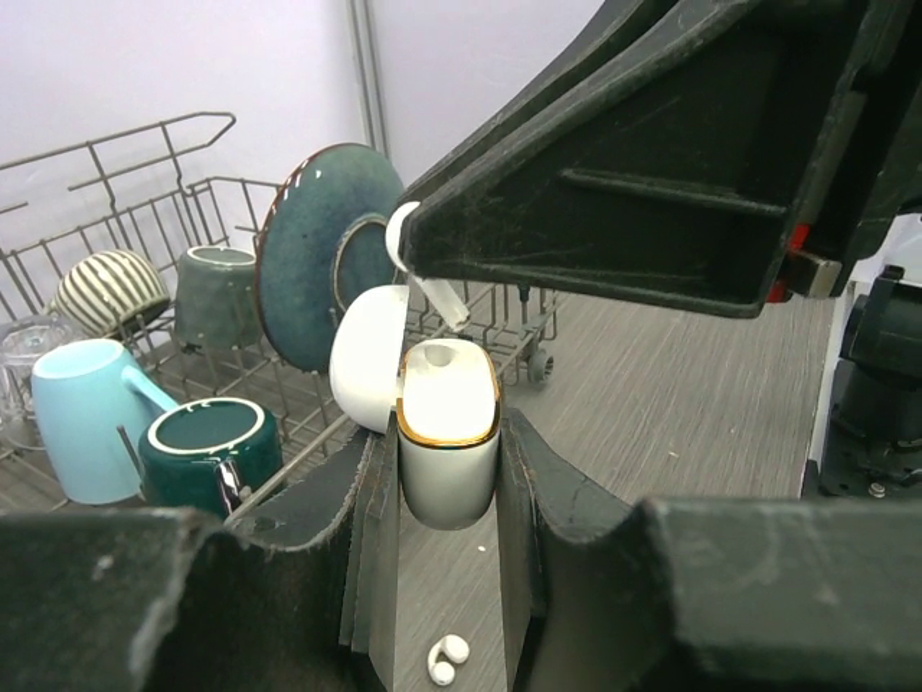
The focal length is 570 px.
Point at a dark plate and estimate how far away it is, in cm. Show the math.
Position in the image: (321, 253)
Opposite edges: (317, 370), (336, 146)
Span in the image = sqrt((336 - 317)^2 + (370 - 146)^2) = 225 px
Actual span ≈ 19.2 cm
Depth = focal length * actual span / span in the image = 570 * 19.2 / 225 = 48.6 cm
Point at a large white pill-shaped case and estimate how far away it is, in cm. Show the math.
Position in the image: (442, 389)
Opposite edges: (357, 297), (492, 495)
Span in the image = sqrt((492 - 357)^2 + (495 - 297)^2) = 240 px
Actual span ≈ 5.5 cm
Depth = focal length * actual span / span in the image = 570 * 5.5 / 240 = 13.1 cm
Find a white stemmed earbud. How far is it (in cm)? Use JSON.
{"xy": [453, 648], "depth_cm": 33.4}
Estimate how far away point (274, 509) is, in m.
0.08
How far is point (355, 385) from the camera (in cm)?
11.2
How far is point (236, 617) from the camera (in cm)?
4.3
